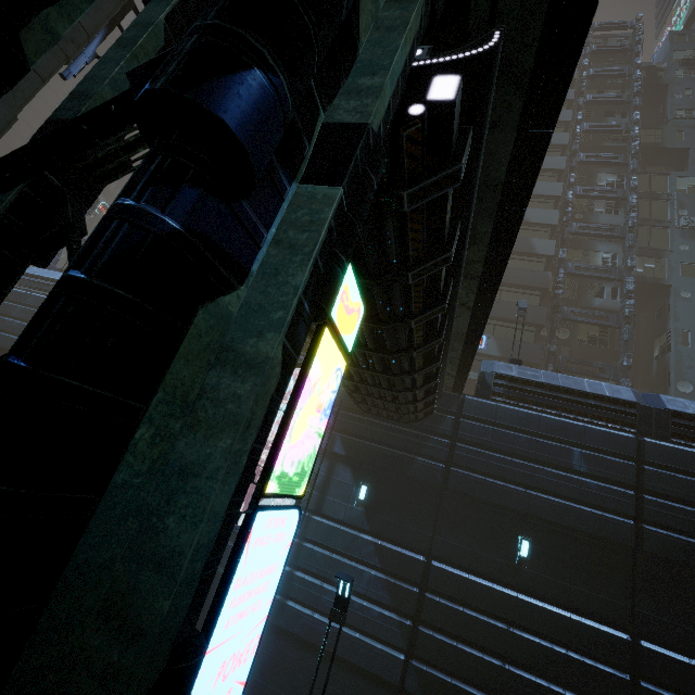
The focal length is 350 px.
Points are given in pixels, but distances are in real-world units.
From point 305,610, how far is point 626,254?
103 feet

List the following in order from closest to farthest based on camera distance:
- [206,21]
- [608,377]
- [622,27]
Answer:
[206,21] → [608,377] → [622,27]

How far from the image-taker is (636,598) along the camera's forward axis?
34.7 feet

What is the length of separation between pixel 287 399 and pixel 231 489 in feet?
45.8

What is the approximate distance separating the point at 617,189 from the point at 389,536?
32999mm

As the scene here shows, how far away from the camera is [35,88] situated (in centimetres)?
806

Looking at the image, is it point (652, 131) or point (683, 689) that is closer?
point (683, 689)

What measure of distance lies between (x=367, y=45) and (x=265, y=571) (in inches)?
148

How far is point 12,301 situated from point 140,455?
2898 cm

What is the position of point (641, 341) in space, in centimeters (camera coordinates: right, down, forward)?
(2480, -50, 2934)

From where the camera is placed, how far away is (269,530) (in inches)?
89.8

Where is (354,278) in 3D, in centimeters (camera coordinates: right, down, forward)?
(6, -57, 286)

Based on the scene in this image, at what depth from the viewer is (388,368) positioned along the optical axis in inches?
335

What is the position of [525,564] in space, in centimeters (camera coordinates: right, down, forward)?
(585, 714, 1145)

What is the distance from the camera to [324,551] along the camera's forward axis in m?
12.6

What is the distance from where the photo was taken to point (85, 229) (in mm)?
2904

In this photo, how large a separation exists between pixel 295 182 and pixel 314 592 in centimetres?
1410

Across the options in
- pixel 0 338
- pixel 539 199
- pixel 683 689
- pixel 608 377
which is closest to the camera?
pixel 683 689

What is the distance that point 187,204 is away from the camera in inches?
40.8

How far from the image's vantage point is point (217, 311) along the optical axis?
1201mm

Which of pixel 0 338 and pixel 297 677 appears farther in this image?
pixel 0 338

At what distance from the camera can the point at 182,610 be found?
1377 mm

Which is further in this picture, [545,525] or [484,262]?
[545,525]
